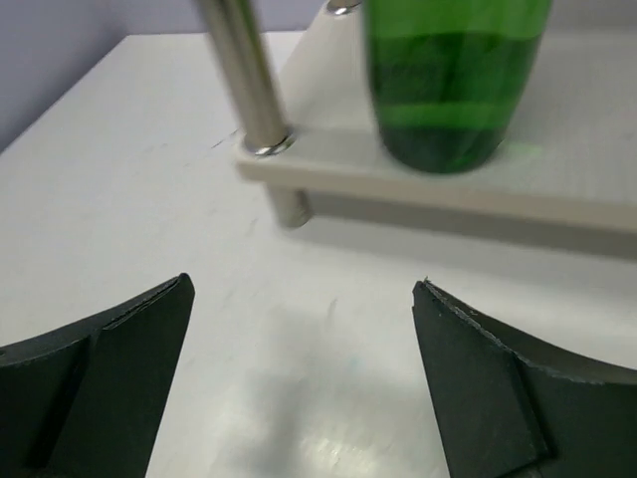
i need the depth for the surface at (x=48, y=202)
around 0.326 m
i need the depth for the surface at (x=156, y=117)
around 0.373 m
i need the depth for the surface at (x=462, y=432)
around 0.098 m
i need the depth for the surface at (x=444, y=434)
around 0.112 m
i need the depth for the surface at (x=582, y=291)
around 0.202 m
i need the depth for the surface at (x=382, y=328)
around 0.210 m
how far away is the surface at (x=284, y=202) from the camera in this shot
around 0.247 m
